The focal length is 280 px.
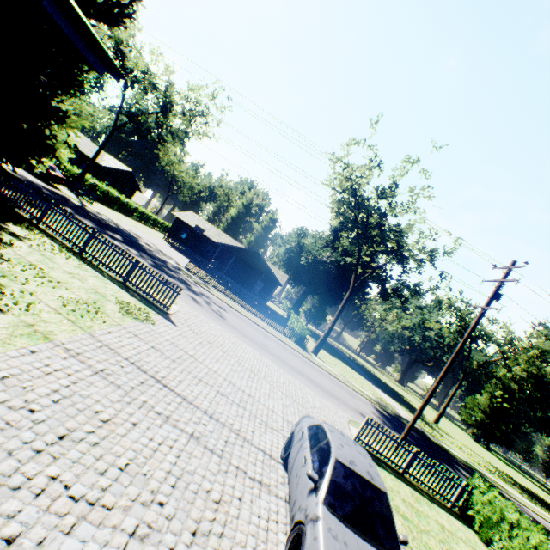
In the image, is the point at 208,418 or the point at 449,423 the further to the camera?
the point at 449,423

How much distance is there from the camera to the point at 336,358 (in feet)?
132

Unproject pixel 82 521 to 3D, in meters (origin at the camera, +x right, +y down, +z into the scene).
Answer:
(-2.40, 3.07, 3.43)

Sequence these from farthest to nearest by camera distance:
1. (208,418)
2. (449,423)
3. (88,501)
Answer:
(449,423)
(208,418)
(88,501)

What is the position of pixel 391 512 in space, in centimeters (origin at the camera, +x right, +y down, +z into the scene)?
(225, 459, 531)

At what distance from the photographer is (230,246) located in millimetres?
39594

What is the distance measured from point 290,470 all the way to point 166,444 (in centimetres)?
295

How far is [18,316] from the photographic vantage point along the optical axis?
20.3 ft

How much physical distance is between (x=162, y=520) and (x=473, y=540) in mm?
12614

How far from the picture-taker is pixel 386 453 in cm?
1217

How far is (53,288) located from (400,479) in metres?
14.7

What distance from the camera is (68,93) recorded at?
13.6 metres

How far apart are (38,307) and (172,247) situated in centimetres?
3757

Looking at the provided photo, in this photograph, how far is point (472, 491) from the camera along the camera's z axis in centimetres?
1208

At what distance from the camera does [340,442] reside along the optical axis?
635cm

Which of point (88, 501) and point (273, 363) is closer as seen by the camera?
point (88, 501)

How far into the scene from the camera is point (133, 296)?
1189 centimetres

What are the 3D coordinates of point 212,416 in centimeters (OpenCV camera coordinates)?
(-165, 374, 727)

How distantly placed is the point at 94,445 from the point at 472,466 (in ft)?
109

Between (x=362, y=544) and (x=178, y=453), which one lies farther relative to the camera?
(x=178, y=453)

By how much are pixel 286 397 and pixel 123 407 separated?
25.9ft

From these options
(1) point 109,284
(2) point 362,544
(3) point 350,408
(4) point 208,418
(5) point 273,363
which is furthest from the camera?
(3) point 350,408

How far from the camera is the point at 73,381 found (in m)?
5.41
